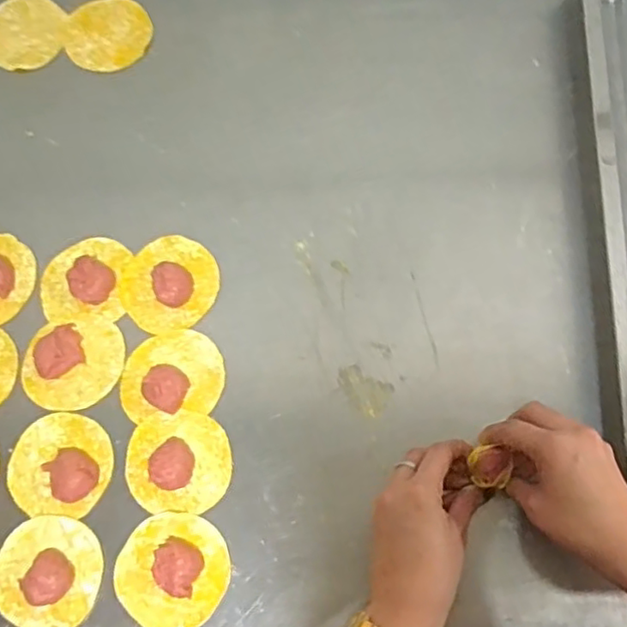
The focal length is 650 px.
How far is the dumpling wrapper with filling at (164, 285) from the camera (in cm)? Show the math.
Edge pixels: (120, 285), (220, 285)
Physical size ≈ 8.4 cm
Size in pixels = 220 − 120 = 100 px
Depth = focal length × physical size ÷ size in pixels = 650 × 8.4 ÷ 100 = 54.6 cm
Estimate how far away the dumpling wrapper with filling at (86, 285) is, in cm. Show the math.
Edge pixels: (41, 279), (124, 279)
Physical size ≈ 7.1 cm
Size in pixels = 124 − 41 = 83 px
Depth = focal length × physical size ÷ size in pixels = 650 × 7.1 ÷ 83 = 55.6 cm
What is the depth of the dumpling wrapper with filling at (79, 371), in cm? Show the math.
Edge pixels: (22, 364), (124, 363)
Physical size ≈ 8.4 cm
Size in pixels = √((124 − 22)² + (364 − 363)²) = 102 px
Depth = focal length × physical size ÷ size in pixels = 650 × 8.4 ÷ 102 = 53.5 cm
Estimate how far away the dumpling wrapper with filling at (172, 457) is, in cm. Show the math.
Edge pixels: (124, 466), (233, 466)
Physical size ≈ 8.5 cm
Size in pixels = 233 − 124 = 109 px
Depth = focal length × physical size ÷ size in pixels = 650 × 8.5 ÷ 109 = 50.7 cm
